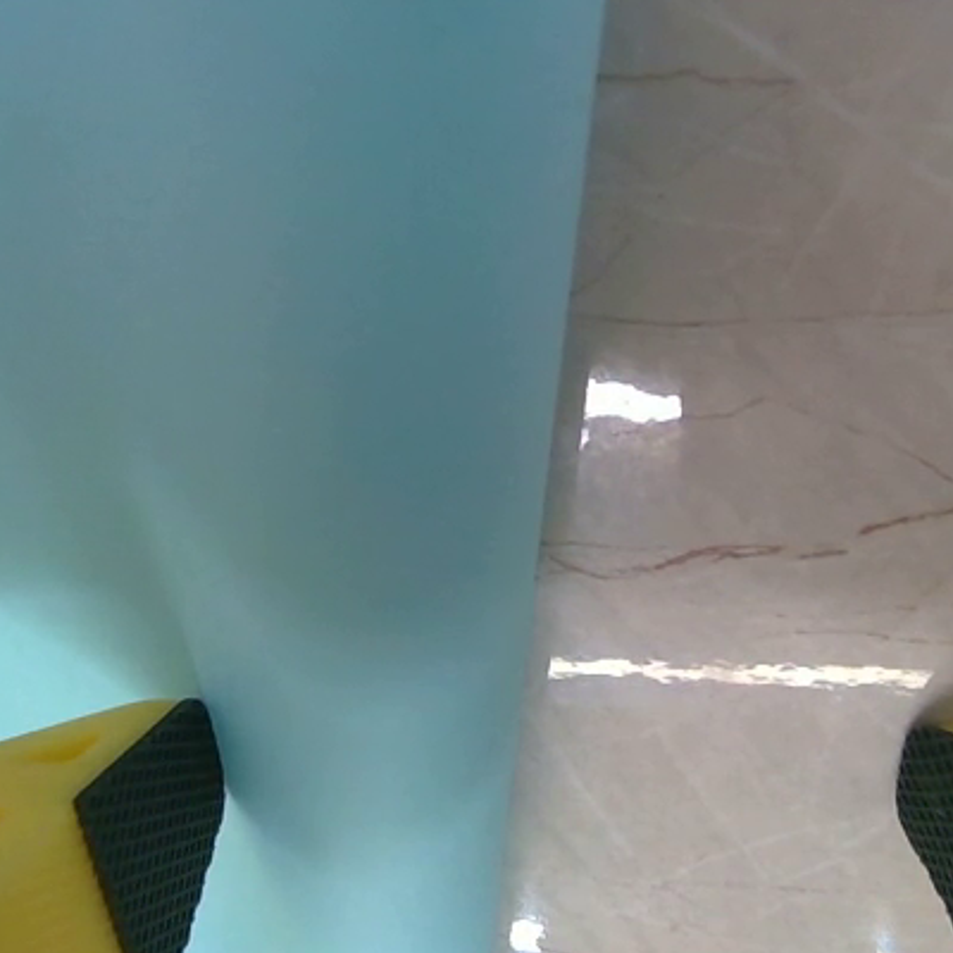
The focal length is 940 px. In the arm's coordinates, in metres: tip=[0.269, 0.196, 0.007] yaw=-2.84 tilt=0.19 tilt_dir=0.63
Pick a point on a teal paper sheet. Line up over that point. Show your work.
Teal paper sheet: at (198, 108)
Spot straight below the gripper: (579, 724)
Offset right in the image ≈ -0.027 m
Offset up in the image ≈ 0.063 m
Image right, in the arm's axes = (cos(yaw), sin(yaw)) = (cos(-2.84), sin(-2.84)) = (-0.955, -0.297)
Image up, in the arm's axes = (-sin(yaw), cos(yaw)) = (0.297, -0.955)
Move = offset right × image right + offset up × image up = -0.027 × (-0.955, -0.297) + 0.063 × (0.297, -0.955) = (0.044, -0.052) m
Goal = tip + move = (0.269, 0.196) + (0.044, -0.052) = (0.313, 0.144) m
Length of the move = √(0.044² + (-0.052)²) = 0.068 m
Lined up before the move (within 0.02 m)? 0.068 ≥ 0.02, so no
